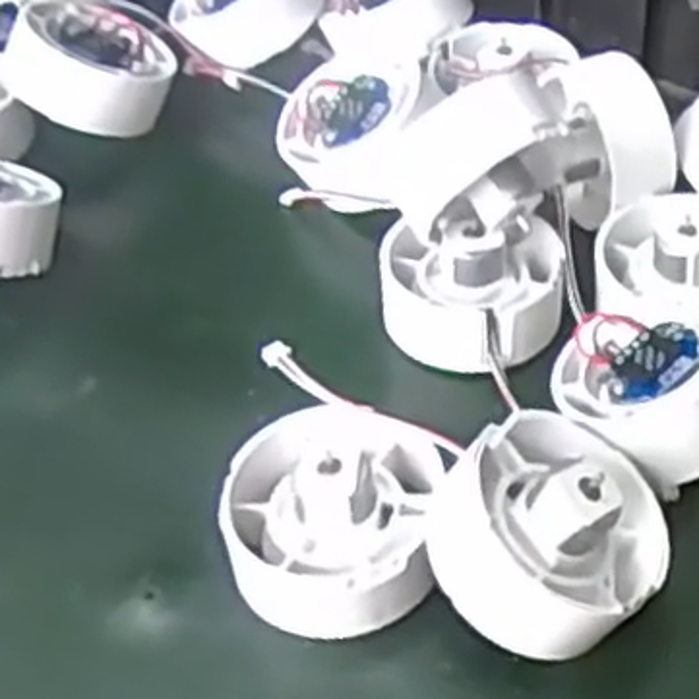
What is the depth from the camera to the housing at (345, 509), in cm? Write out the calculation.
Edge pixels: (328, 404), (328, 641)
Actual size parallel to the image plane ≈ 5.9 cm
Size in the image = 641 − 404 = 237 px
Focal length ≈ 1300 px
Distance = focal length × actual size / size in the image = 1300 × 5.9 / 237 = 32.4 cm
